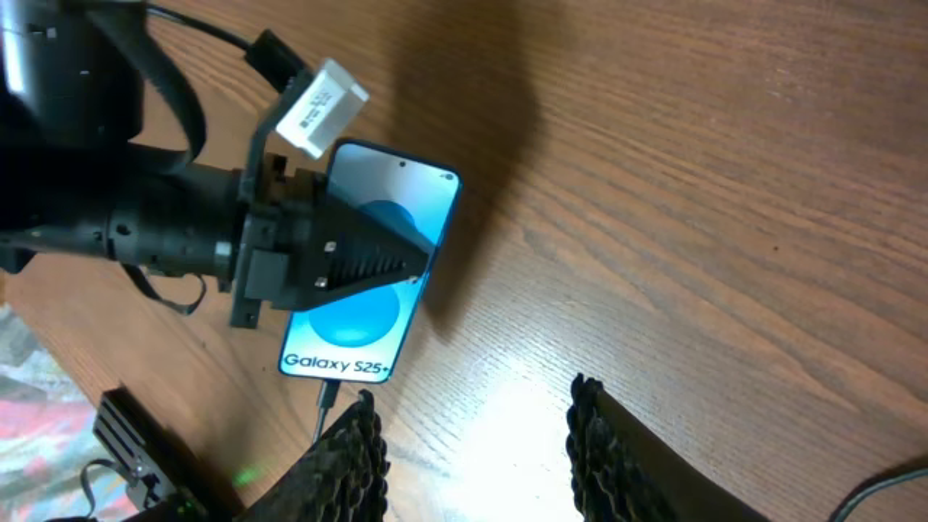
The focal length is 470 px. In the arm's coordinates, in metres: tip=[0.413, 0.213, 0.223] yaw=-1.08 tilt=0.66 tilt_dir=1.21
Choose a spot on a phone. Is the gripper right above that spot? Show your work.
Phone: at (345, 335)
Where the gripper would land: (625, 331)
Gap right in the picture: about -0.154 m
Gap up in the picture: about -0.003 m
Picture right, in the arm's axes = (cos(yaw), sin(yaw)) = (cos(-1.08), sin(-1.08)) = (0.471, -0.882)
Picture up, in the arm's axes = (-sin(yaw), cos(yaw)) = (0.882, 0.471)
Move = gap right * picture right + gap up * picture up = -0.154 * (0.471, -0.882) + (-0.003) * (0.882, 0.471) = (-0.075, 0.134) m
Goal = tip + move = (0.413, 0.213) + (-0.075, 0.134) = (0.338, 0.347) m
Distance to move = sqrt((-0.075)^2 + 0.134^2) = 0.154 m
Lined up (within 0.02 m)? 0.154 >= 0.02, so no
